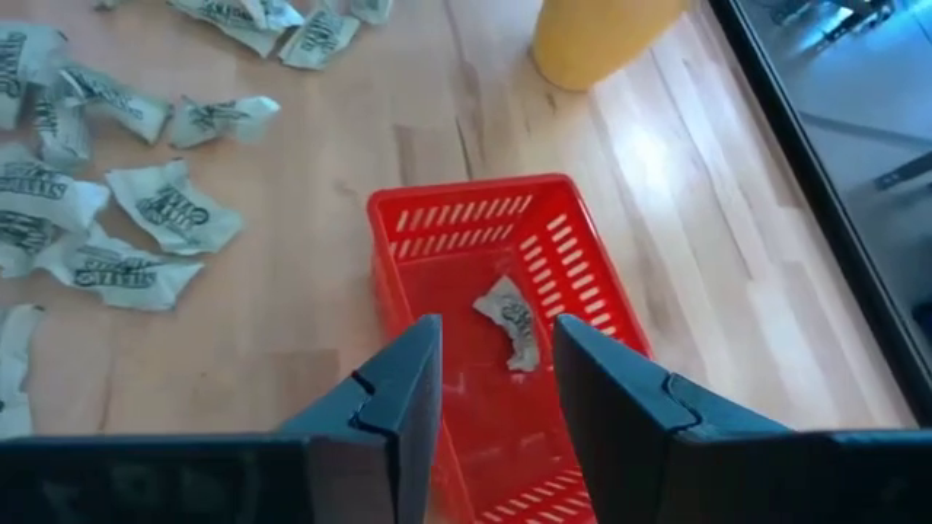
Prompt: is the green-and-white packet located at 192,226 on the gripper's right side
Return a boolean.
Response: False

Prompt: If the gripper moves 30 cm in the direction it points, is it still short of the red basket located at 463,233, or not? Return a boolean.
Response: False

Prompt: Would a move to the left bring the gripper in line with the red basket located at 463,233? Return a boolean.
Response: True

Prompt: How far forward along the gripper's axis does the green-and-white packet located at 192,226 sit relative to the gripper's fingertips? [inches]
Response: Around 4.3 in.

